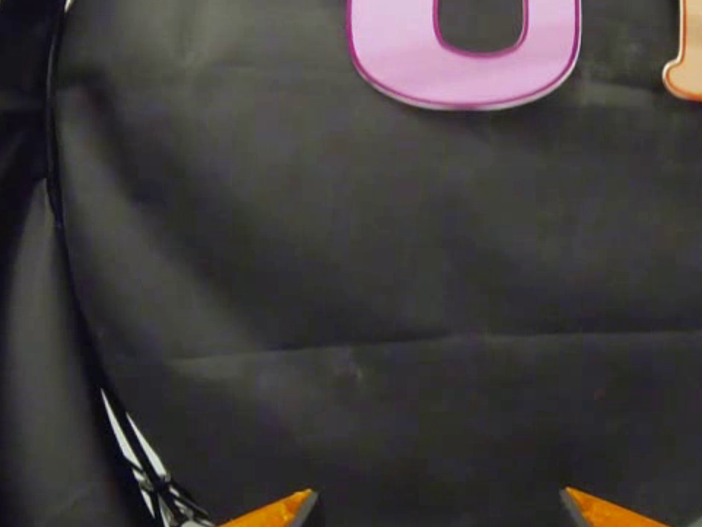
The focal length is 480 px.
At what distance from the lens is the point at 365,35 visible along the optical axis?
43.3 cm

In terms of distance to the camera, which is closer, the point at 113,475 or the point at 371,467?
the point at 113,475

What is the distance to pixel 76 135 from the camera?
0.46 meters

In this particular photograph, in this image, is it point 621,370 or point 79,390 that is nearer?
point 79,390

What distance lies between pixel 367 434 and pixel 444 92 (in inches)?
18.13

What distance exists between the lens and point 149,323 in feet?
1.66

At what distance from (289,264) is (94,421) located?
12.50 inches

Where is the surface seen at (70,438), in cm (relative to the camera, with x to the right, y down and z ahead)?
(-33.2, 21.3, 42.9)

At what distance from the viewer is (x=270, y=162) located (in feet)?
1.56

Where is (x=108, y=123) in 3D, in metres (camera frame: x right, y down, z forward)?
(-0.280, -0.179, 0.455)

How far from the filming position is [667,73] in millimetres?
399

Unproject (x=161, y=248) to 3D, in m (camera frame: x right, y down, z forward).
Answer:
(-0.215, -0.021, 0.496)

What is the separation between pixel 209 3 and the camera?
1.385ft

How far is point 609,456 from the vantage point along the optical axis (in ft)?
1.86

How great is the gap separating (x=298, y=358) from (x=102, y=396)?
0.869 feet

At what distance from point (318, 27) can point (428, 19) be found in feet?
0.37

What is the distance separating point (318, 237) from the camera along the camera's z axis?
500 millimetres

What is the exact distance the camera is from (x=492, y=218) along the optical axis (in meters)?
0.49

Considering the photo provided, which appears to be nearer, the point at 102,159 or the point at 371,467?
the point at 102,159

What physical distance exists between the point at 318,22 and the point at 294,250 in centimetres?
27.9

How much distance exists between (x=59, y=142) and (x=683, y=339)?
84.3cm
